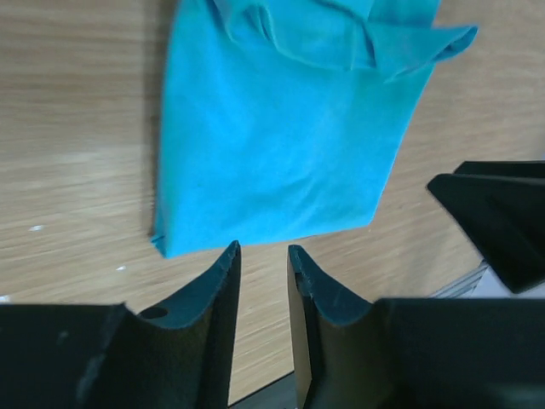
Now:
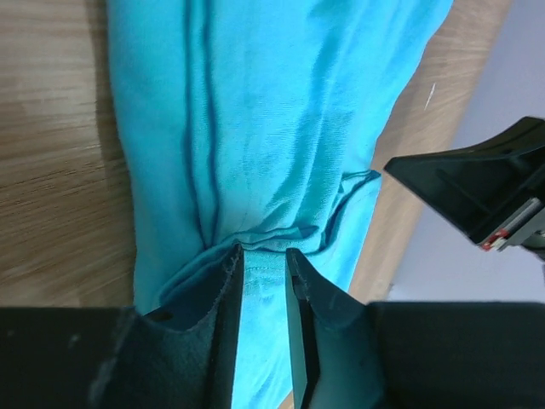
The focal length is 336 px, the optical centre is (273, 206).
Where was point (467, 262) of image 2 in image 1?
out of view
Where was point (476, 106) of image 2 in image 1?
out of view
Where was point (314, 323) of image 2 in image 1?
on the gripper
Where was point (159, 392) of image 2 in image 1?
on the gripper
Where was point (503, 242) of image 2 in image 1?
out of view
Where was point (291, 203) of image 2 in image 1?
out of view
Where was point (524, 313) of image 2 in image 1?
on the gripper
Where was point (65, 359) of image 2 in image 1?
on the gripper
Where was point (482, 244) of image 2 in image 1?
out of view
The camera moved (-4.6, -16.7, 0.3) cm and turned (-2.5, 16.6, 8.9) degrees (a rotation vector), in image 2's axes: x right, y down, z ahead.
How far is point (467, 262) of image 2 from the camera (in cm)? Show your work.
Match in image 1: out of view, so can't triangulate
Depth by eye ~ 71.2 cm
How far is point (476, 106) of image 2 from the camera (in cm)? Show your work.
Match in image 1: out of view, so can't triangulate
Depth by eye ~ 60.0 cm
